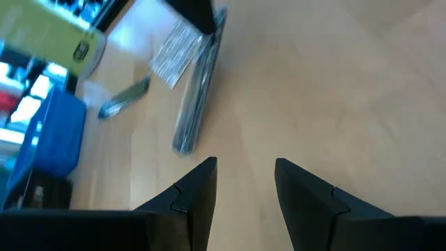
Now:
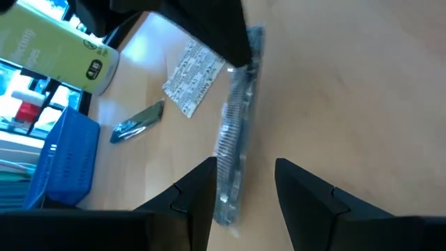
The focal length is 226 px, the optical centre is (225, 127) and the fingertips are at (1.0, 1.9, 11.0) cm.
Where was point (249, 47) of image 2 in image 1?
[214, 22]
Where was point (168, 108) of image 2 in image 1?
[154, 82]
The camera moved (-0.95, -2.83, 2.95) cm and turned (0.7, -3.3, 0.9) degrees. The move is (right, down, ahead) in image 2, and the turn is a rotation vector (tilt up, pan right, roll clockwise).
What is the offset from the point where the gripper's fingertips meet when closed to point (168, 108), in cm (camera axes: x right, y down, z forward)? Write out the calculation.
Same point in image 1: (154, 82)
Lens distortion: small
Without the rotation = (154, 82) rotated by (-0.7, 3.3, -0.9) degrees = (168, 87)
Disparity in y = 87 - 108 = -21 px
Pixels from centre = 87 - 127 = -40 px
Depth = (focal length × move down - pixels from centre × move ahead) / disparity = (226 × (-2.83) - (-40) × 2.95) / (-21) = (-639.58 - (-118)) / (-21) = -521.58 / (-21) = 24.8 cm
Right of the camera = (x - centre x) × depth / focal length = (168 - 225) × 24.8 / 226 = -6.3 cm
Down from the camera = (y - centre y) × depth / focal length = (108 - 127) × 24.8 / 226 = -2.1 cm
From the fingertips = (right, down, depth) - fingertips = (-6.3, -2.1, 24.8) - (1.0, 1.9, 11.0) = (-7.3, -4.0, 13.8) cm
Between the fingers? no
